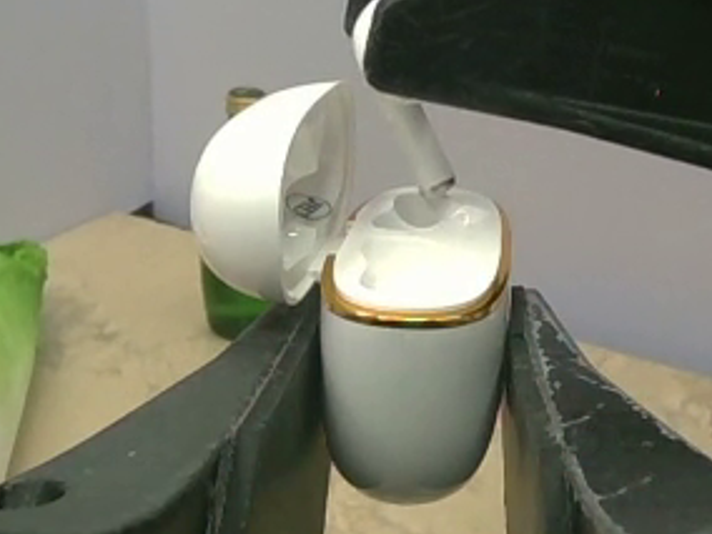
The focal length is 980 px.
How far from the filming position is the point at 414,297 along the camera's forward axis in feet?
0.365

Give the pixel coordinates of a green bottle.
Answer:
(231, 294)

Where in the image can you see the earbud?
(417, 154)

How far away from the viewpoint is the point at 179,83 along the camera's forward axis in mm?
952

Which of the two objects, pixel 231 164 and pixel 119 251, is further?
pixel 119 251

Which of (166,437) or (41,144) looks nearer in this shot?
(166,437)

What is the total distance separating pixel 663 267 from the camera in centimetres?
75.6

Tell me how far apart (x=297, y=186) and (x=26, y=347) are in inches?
22.72

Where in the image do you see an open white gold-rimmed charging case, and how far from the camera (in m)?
[412, 392], 0.112 m

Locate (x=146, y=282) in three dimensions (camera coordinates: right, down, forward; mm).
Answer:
(-171, 11, 841)

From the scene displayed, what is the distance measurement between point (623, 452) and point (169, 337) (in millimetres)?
694

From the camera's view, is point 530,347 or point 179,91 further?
point 179,91

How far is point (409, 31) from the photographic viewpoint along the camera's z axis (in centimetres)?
12.6

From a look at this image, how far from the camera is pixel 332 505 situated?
590 mm

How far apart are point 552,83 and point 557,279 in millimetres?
696

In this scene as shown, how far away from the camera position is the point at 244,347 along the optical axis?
12.1 cm

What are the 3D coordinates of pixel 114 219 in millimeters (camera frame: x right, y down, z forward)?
(-226, -47, 955)

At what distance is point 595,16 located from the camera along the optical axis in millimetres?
124

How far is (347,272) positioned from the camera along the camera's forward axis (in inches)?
4.54
